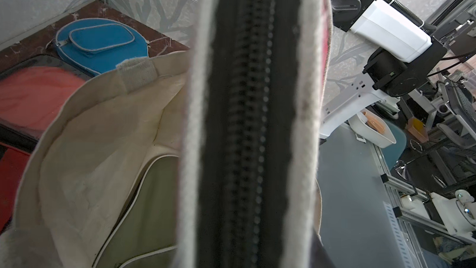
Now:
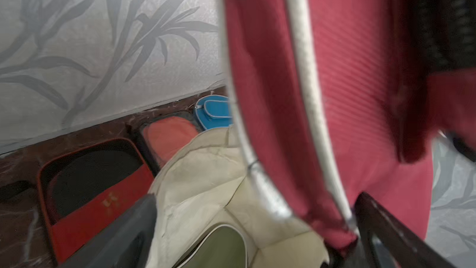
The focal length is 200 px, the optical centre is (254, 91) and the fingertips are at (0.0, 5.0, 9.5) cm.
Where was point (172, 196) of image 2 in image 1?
[73, 176]
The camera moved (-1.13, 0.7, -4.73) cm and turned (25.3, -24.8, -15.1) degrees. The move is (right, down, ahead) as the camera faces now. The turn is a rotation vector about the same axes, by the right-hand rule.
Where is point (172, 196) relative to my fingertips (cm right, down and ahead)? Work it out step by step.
Same point in image 1: (73, 176)
Lens distortion: small, but non-square pixels can throw off triangulation
Estimated depth ≈ 29.4 cm
Right of the camera ≈ -12.2 cm
Down from the camera ≈ 14.5 cm
From the fingertips = (right, down, depth) - fingertips = (-12.2, 14.5, 29.4) - (0.0, 5.0, 9.5) = (-12.2, 9.5, 19.9) cm
Is that point where the fingertips would close? no
